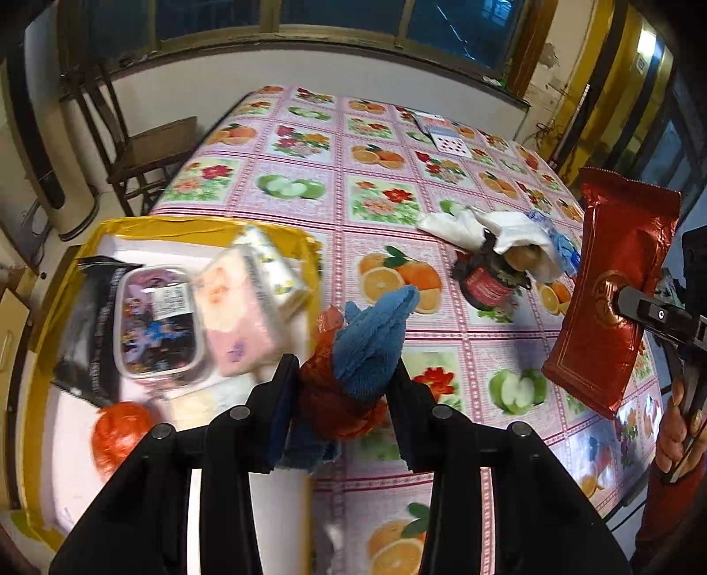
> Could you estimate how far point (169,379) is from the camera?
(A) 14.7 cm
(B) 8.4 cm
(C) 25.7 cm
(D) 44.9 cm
(A) 14.7 cm
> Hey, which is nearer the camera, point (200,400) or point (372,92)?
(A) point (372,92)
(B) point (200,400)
(B) point (200,400)
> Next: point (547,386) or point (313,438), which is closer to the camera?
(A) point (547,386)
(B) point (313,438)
(B) point (313,438)
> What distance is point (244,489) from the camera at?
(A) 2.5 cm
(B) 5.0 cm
(B) 5.0 cm
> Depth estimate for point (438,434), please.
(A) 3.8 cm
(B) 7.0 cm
(B) 7.0 cm
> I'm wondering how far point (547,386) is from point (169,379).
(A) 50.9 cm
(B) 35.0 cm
(B) 35.0 cm
